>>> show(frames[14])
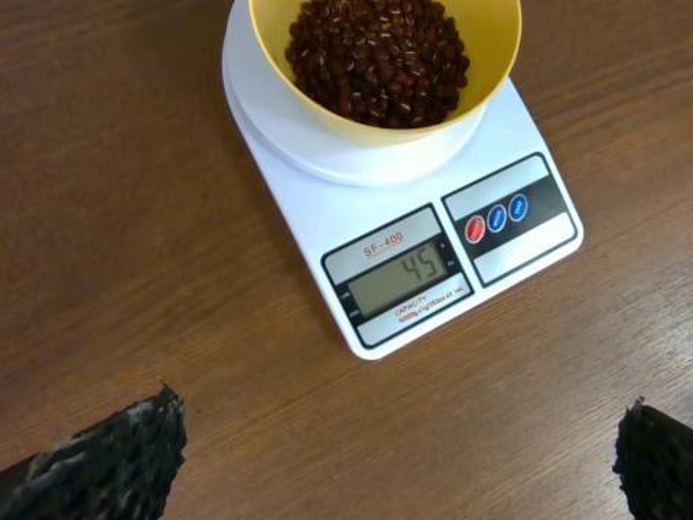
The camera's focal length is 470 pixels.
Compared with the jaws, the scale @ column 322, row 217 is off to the left.
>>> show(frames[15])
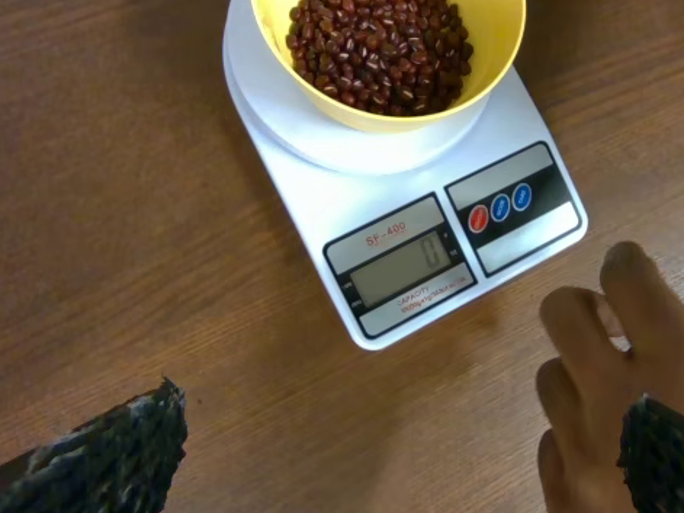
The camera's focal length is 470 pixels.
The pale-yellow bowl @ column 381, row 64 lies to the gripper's left.
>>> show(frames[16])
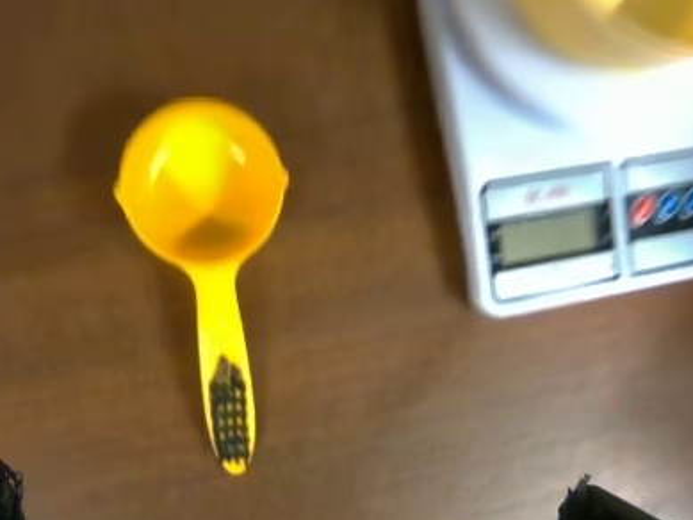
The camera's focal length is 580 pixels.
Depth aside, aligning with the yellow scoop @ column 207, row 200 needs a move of 0.041 metres left and 0.002 metres up.
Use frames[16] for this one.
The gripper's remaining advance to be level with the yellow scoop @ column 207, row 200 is 0.180 metres.
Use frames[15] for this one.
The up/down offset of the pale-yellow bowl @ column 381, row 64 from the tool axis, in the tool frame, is 0.054 metres up.
